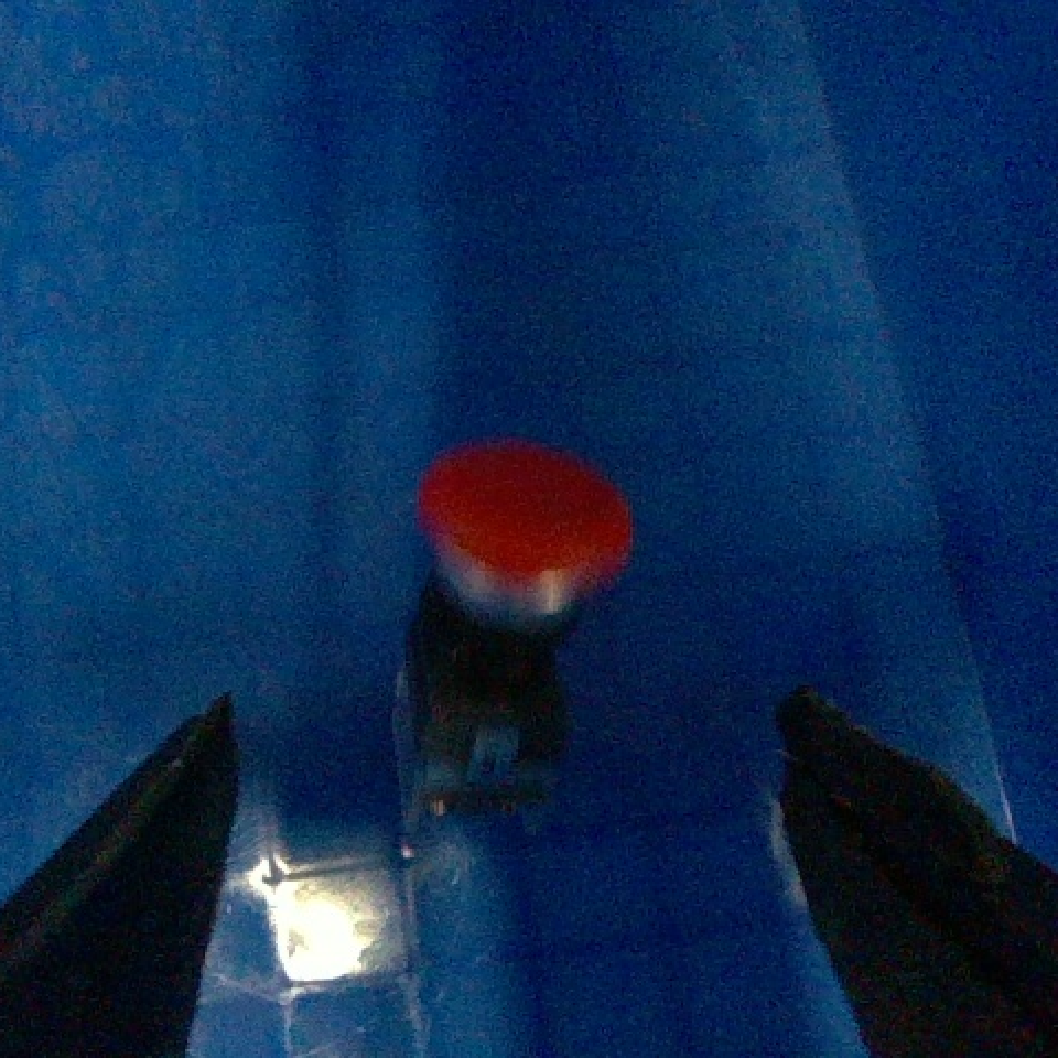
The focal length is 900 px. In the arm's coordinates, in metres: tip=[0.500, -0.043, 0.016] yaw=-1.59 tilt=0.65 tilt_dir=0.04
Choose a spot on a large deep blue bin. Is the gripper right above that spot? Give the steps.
Large deep blue bin: pixel (104, 309)
Going straight down, the gripper lands at: (491, 727)
Error right in the picture ≈ -0.103 m
Error up in the picture ≈ 0.111 m
Picture right, in the arm's axes = (cos(yaw), sin(yaw)) = (cos(-1.59), sin(-1.59)) = (-0.019, -1.000)
Picture up, in the arm's axes = (-sin(yaw), cos(yaw)) = (1.000, -0.019)
Move = error right × picture right + error up × picture up = -0.103 × (-0.019, -1.000) + 0.111 × (1.000, -0.019) = (0.113, 0.101) m
New position = tip + move = (0.500, -0.043) + (0.113, 0.101) = (0.613, 0.058) m
Length of the move = √(0.113² + 0.101²) = 0.152 m
Lined up (within 0.02 m)? 0.152 ≥ 0.02, so no
